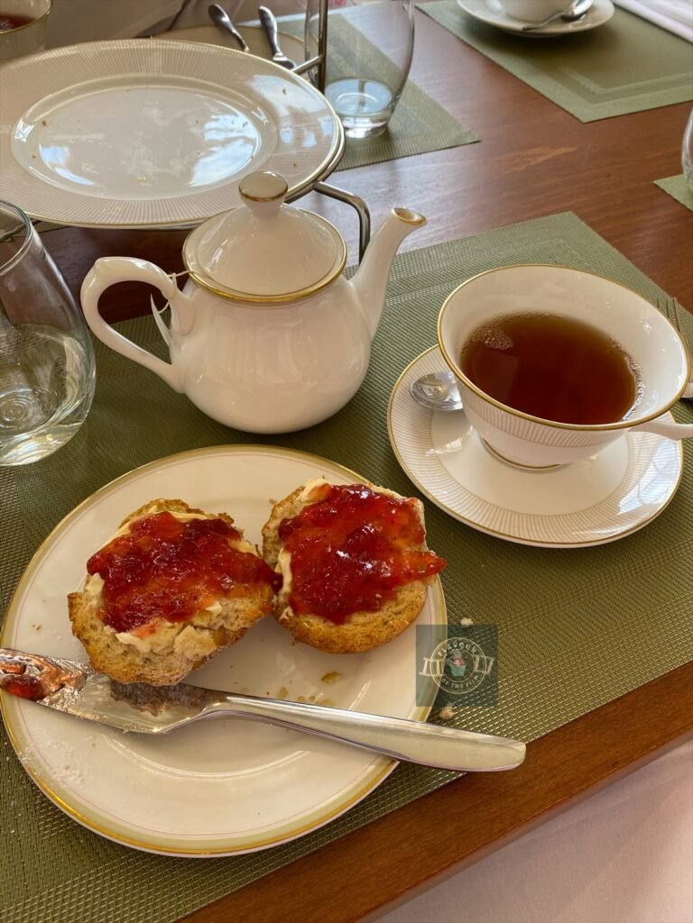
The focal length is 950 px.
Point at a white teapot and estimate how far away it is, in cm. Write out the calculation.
Pixel: (262, 310)
Edge pixels: (104, 341), (386, 282)
Apparent size = √((386 − 104)² + (341 − 282)²) = 288 px
Real size ≈ 14.5 cm
Depth = focal length × real size / apparent size = 950 × 14.5 / 288 = 47.8 cm
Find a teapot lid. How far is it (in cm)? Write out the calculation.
Pixel: (264, 247)
Edge pixels: (183, 247), (346, 247)
Apparent size = 346 − 183 = 163 px
Real size ≈ 7.9 cm
Depth = focal length × real size / apparent size = 950 × 7.9 / 163 = 46.0 cm
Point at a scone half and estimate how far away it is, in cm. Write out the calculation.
Pixel: (169, 593)
Edge pixels: (84, 645), (251, 543)
Apparent size = √((251 − 84)² + (645 − 543)²) = 196 px
Real size ≈ 8.5 cm
Depth = focal length × real size / apparent size = 950 × 8.5 / 196 = 41.2 cm
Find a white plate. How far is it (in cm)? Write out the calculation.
Pixel: (526, 493)
Edge pixels: (390, 440), (661, 509)
Apparent size = √((661 − 390)² + (509 − 440)²) = 280 px
Real size ≈ 14.7 cm
Depth = focal length × real size / apparent size = 950 × 14.7 / 280 = 49.9 cm
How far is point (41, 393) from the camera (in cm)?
53.3
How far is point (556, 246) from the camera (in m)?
0.664
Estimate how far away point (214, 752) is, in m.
0.405
